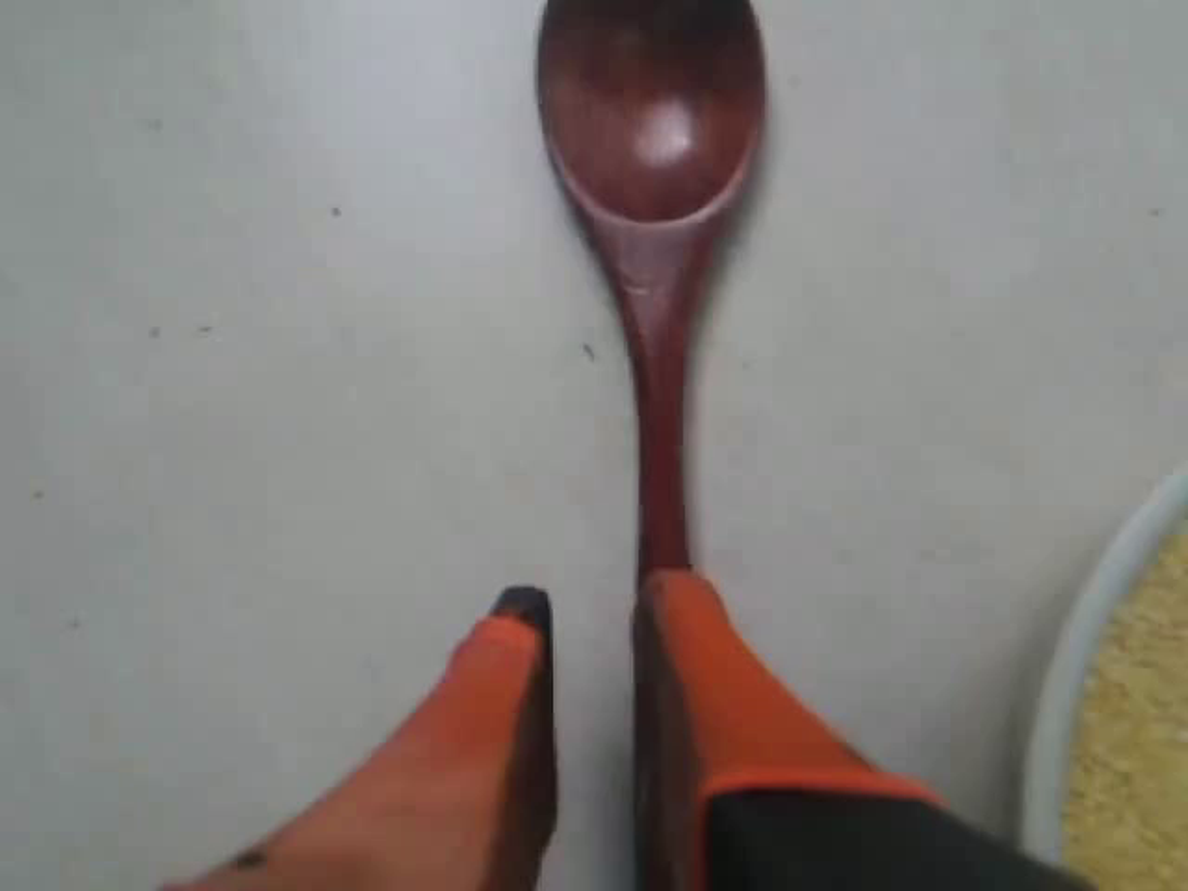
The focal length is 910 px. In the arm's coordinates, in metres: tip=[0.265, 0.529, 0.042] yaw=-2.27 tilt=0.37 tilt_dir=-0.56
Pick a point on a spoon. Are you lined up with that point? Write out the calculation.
Spoon: pixel (650, 84)
Spot straight below the gripper: (608, 599)
Offset right in the image ~ 0.006 m
Offset up in the image ~ 0.090 m
Image right, in the arm's axes = (cos(yaw), sin(yaw)) = (cos(-2.27), sin(-2.27)) = (-0.644, -0.765)
Image up, in the arm's axes = (-sin(yaw), cos(yaw)) = (0.765, -0.644)
Move = offset right * image right + offset up * image up = 0.006 * (-0.644, -0.765) + 0.090 * (0.765, -0.644) = (0.065, -0.063) m
Target = tip + move = (0.265, 0.529) + (0.065, -0.063) = (0.330, 0.466) m
Distance to move = sqrt(0.065**2 + (-0.063)**2) = 0.091 m
Lined up (within 0.02 m)? 0.091 >= 0.02, so no
